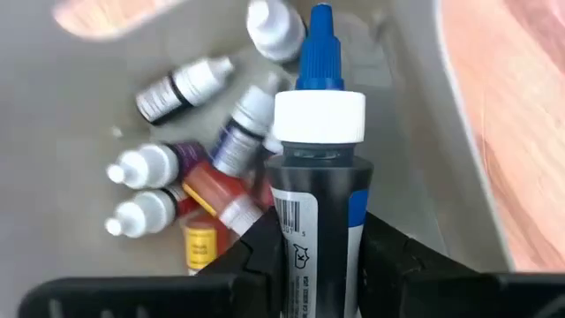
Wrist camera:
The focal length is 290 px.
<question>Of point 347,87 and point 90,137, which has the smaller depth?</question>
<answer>point 347,87</answer>
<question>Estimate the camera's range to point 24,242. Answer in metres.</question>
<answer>0.189m</answer>
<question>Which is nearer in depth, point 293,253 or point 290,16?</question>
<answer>point 293,253</answer>
